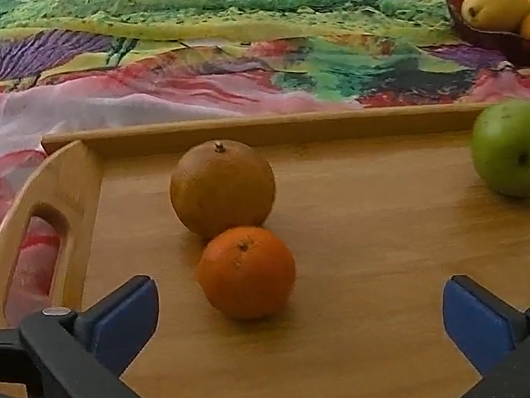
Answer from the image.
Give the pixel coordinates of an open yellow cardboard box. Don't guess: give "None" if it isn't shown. None
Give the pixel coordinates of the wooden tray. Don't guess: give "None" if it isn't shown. x=376, y=253
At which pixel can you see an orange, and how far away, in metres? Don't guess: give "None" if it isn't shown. x=245, y=272, 0.20 m
